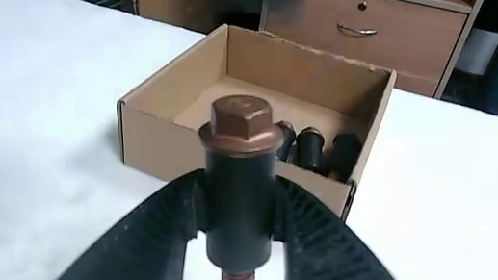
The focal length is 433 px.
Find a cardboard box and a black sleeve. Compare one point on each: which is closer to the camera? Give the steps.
Cardboard box: pixel (169, 142), depth ≈ 26.6 cm
Black sleeve: pixel (240, 221), depth ≈ 12.3 cm
Compare the depths: 12.3 < 26.6
Closer to the camera: black sleeve
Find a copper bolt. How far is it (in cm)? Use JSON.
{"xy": [242, 123], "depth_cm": 11.2}
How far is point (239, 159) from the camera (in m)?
0.114
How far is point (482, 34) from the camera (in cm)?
180.5
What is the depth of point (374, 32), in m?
1.128
